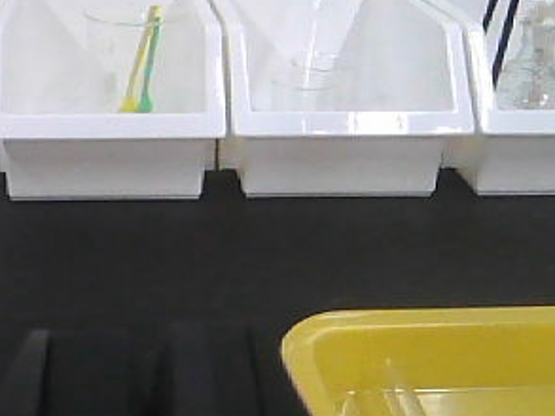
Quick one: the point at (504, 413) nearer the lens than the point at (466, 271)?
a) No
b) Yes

b) Yes

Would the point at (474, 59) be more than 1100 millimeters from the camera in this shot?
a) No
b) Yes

a) No

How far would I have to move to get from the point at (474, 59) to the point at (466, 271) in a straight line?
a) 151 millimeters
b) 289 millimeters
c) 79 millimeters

a) 151 millimeters

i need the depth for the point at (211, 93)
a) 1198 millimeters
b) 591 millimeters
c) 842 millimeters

b) 591 millimeters

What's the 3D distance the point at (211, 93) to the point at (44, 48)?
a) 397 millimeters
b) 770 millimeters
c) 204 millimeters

c) 204 millimeters

